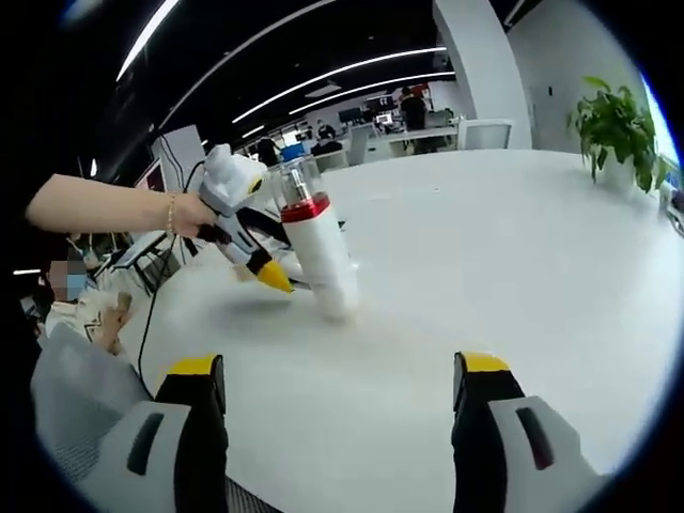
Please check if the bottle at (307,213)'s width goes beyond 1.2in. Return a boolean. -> true
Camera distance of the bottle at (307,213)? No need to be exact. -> It's 7in away.
